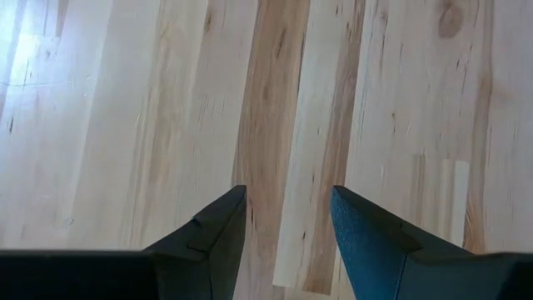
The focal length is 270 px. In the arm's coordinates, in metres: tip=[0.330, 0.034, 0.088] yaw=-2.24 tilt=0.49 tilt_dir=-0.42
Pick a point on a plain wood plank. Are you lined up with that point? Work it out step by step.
Plain wood plank: at (56, 36)
Going straight down, the gripper lands at: (299, 192)
Error right in the picture ≈ -0.220 m
Error up in the picture ≈ 0.143 m
Picture right, in the arm's axes = (cos(yaw), sin(yaw)) = (cos(-2.24), sin(-2.24)) = (-0.620, -0.784)
Picture up, in the arm's axes = (-sin(yaw), cos(yaw)) = (0.784, -0.620)
Move = error right × picture right + error up × picture up = -0.220 × (-0.620, -0.784) + 0.143 × (0.784, -0.620) = (0.249, 0.084) m
Goal = tip + move = (0.330, 0.034) + (0.249, 0.084) = (0.579, 0.118) m
Length of the move = √(0.249² + 0.084²) = 0.263 m
Lined up (within 0.02 m)? 0.263 ≥ 0.02, so no
